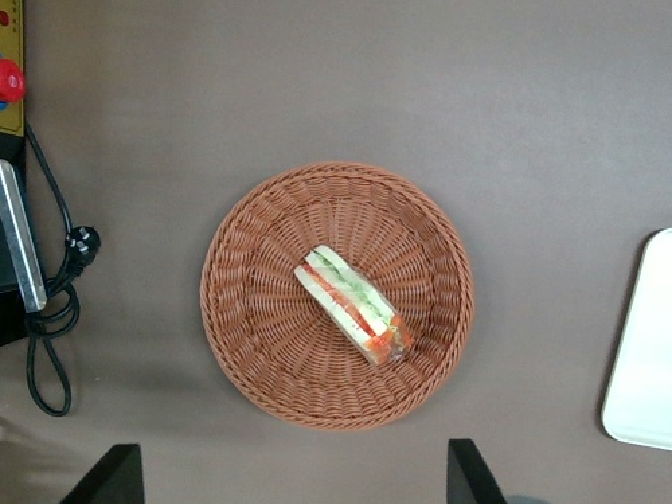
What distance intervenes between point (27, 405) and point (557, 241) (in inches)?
26.20

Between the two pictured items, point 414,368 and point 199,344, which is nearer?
point 414,368

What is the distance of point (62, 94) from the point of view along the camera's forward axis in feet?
1.990

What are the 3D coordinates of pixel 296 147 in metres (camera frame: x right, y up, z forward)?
(-0.044, 0.119, 0.601)

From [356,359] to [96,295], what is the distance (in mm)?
317

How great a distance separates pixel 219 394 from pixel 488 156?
0.424 metres

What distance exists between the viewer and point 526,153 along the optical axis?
1.942 ft

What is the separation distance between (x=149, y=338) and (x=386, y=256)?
29.8 cm

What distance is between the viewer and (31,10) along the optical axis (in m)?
0.600

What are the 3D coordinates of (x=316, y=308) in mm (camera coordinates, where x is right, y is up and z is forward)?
(-22, -65, 598)

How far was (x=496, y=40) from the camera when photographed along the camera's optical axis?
58.3cm

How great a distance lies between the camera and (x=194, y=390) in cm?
63.0

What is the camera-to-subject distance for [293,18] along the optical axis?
1.934 feet

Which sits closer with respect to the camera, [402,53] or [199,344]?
[402,53]

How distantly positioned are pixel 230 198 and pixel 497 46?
34.7 cm

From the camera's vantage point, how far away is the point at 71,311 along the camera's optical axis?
623 millimetres

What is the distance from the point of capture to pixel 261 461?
63.5 cm

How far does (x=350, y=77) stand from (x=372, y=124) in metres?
0.058

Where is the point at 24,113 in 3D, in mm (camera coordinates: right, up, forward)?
(-350, 155, 609)

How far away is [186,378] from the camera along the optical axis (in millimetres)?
630
